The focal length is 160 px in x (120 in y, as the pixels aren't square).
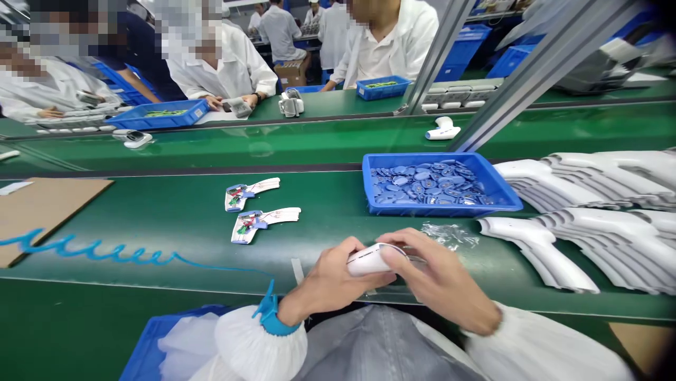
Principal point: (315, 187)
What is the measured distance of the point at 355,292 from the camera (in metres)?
0.203

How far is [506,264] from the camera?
27.9 cm

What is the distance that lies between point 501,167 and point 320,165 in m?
0.401

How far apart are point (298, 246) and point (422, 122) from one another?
0.697 m

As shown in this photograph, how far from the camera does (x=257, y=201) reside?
1.354 ft

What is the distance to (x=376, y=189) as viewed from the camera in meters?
0.387

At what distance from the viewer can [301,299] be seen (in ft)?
0.649

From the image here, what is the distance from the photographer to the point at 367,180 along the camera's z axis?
1.117ft

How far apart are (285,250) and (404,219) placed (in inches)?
10.08

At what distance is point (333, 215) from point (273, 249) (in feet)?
0.500

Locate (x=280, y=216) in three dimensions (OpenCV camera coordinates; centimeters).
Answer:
(-7.7, 8.5, 36.5)

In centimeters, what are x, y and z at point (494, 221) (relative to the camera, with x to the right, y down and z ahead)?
(32.2, 8.1, 29.6)

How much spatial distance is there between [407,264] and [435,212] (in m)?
0.214

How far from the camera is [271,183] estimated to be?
17.33 inches

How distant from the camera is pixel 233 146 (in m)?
1.079

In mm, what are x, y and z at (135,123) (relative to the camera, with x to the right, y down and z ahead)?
(-776, -369, 708)

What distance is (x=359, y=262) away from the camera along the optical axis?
22.9 cm
